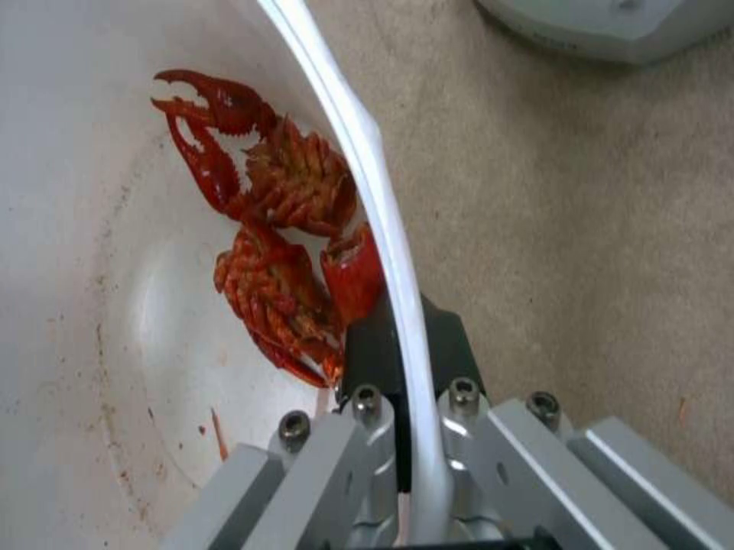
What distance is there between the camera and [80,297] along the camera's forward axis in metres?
0.190

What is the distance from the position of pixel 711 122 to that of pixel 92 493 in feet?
2.552

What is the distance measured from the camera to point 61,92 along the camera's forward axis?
15.9 centimetres

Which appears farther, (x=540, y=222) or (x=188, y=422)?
(x=540, y=222)

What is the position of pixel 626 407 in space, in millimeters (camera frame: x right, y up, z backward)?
(414, -154, -593)

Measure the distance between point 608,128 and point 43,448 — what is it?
74.3cm

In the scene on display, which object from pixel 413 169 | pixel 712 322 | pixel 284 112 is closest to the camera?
pixel 284 112

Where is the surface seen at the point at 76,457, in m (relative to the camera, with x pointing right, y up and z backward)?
(-0.143, -0.066, -0.183)

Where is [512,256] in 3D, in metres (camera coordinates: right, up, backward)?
(0.267, 0.030, -0.682)

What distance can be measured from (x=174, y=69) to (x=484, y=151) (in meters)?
0.634

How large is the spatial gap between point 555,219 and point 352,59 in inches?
20.06

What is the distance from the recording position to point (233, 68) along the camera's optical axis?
0.161m

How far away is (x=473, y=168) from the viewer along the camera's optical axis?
0.719m

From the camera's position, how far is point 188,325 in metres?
0.194

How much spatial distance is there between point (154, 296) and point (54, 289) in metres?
0.044

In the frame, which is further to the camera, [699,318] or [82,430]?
[699,318]

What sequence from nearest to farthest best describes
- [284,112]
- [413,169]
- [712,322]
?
[284,112] → [712,322] → [413,169]

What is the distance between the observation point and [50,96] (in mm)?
158

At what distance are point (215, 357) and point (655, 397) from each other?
0.656 meters

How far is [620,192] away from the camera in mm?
605

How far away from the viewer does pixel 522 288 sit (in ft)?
2.210

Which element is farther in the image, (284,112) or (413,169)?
(413,169)

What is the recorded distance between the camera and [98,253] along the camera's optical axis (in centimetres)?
19.2
